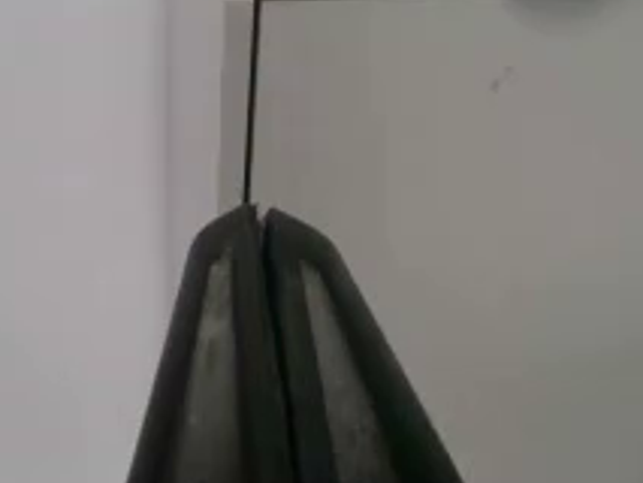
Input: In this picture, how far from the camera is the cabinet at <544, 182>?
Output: 364 millimetres
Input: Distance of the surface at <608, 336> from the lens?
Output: 427 millimetres
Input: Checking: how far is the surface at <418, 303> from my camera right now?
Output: 388 millimetres
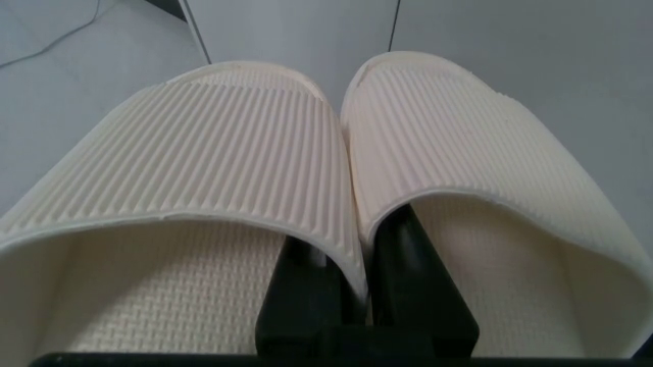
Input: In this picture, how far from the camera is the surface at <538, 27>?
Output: 364 millimetres
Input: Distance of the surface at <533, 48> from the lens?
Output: 382 millimetres
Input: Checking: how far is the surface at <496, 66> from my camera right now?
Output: 422 millimetres
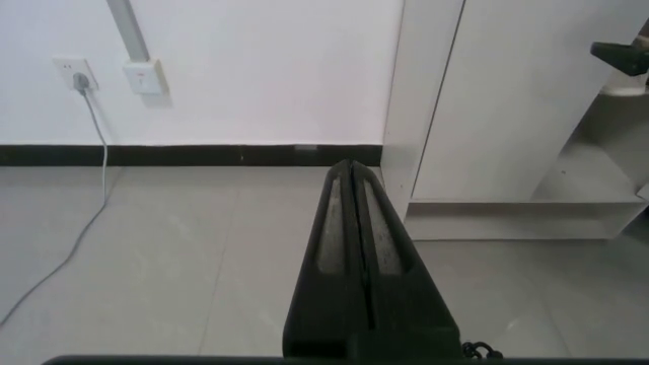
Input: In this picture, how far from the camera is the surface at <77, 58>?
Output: 680 millimetres
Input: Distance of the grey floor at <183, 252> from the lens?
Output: 698 millimetres
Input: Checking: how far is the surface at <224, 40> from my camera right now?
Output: 665 millimetres
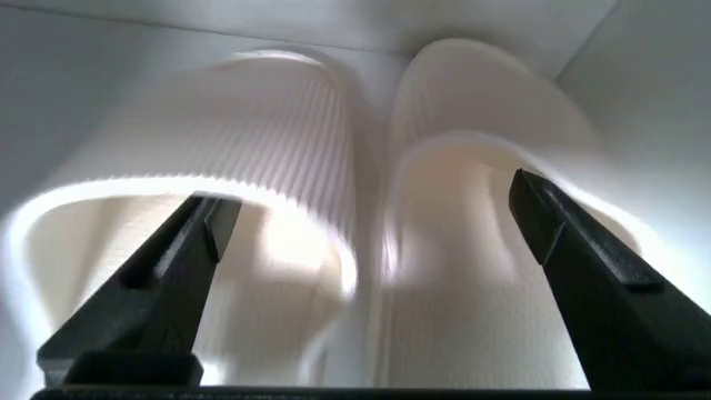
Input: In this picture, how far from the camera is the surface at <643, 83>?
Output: 159 millimetres
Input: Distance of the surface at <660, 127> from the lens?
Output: 152 millimetres
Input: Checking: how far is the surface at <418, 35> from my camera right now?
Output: 195 millimetres
